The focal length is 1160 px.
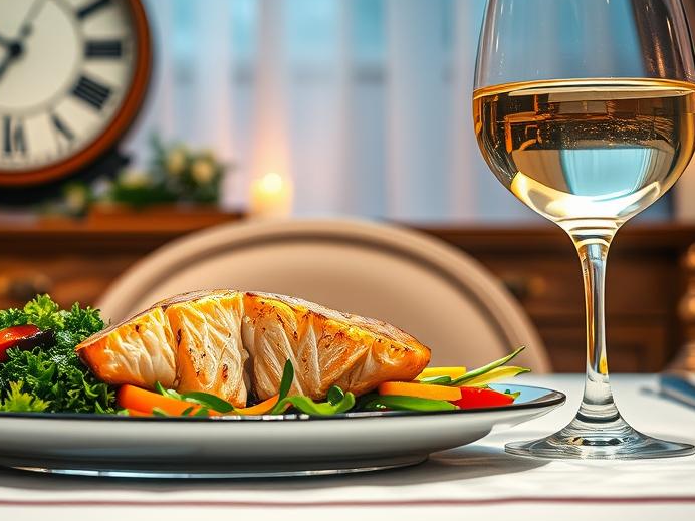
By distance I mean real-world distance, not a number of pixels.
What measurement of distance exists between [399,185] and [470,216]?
0.58ft

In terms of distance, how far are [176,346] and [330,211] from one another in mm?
2256

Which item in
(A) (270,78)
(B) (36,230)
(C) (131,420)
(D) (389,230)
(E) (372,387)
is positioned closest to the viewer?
(C) (131,420)

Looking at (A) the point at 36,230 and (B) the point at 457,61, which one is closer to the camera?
(A) the point at 36,230

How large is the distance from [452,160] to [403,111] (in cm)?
16

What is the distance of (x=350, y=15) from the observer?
8.71ft

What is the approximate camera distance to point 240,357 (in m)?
0.46

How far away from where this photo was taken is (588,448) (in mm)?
514

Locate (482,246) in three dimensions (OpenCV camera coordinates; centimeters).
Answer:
(24, -3, 208)

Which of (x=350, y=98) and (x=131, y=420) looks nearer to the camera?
(x=131, y=420)

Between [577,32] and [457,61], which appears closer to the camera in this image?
[577,32]

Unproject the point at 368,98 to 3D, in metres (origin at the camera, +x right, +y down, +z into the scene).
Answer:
(0.05, -0.38, 2.71)

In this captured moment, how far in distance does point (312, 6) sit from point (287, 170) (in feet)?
1.27

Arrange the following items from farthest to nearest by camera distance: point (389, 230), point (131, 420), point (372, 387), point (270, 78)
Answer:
point (270, 78)
point (389, 230)
point (372, 387)
point (131, 420)

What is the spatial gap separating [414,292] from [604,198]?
0.63 metres

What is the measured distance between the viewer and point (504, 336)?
114cm

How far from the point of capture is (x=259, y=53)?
2.64 m

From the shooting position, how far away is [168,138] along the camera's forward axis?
2.64 meters

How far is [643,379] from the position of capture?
1.08 meters

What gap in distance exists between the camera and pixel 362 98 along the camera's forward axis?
8.89 ft

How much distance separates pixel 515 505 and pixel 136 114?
2071 millimetres

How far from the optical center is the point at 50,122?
239 cm

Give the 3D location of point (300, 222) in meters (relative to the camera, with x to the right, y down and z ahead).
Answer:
(-0.05, -0.04, 1.22)
